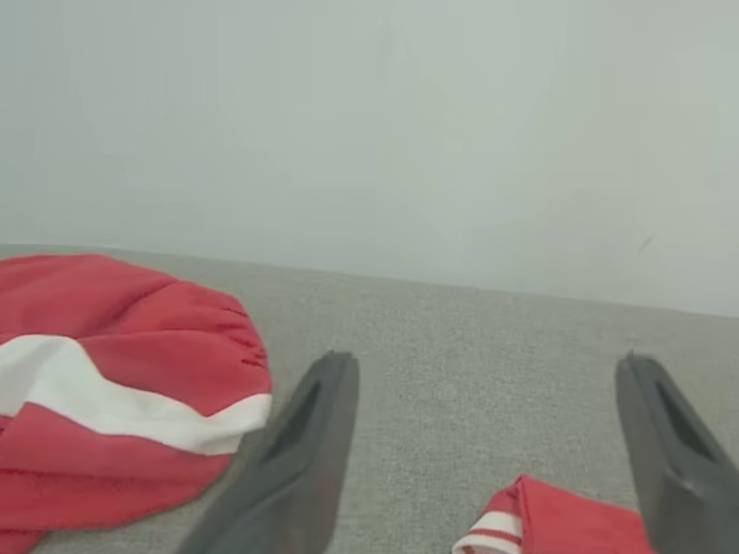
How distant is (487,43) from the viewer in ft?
1.80

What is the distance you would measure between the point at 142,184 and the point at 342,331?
0.33 metres

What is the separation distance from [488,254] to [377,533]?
16.45 inches

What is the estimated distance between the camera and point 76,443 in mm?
225

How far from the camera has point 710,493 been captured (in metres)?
0.07

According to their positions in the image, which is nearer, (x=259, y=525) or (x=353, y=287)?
(x=259, y=525)

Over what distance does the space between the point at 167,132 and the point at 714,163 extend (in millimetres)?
482

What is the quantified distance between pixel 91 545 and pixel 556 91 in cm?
48.7

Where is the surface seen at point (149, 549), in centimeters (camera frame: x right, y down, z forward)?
(-7.6, 9.4, 22.4)

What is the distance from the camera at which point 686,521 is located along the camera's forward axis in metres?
0.07

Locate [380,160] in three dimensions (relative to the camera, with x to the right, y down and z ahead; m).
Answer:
(0.011, -0.101, 0.592)

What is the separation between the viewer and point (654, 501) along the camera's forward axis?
3.17 inches

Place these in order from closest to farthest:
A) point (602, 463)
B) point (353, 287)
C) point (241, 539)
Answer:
1. point (241, 539)
2. point (602, 463)
3. point (353, 287)

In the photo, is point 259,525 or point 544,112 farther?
point 544,112

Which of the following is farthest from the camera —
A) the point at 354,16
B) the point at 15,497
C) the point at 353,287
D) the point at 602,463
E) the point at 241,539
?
the point at 354,16

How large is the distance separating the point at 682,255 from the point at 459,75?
0.27 metres

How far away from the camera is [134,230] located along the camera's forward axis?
24.88 inches

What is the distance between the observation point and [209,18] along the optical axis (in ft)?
1.84

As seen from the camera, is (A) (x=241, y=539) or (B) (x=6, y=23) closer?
(A) (x=241, y=539)

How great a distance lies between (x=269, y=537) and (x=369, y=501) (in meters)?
0.18

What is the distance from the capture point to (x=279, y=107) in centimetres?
58.1

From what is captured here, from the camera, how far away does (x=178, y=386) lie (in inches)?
10.51

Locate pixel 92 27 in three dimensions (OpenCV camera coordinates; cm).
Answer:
(-21.7, -19.7, 56.9)
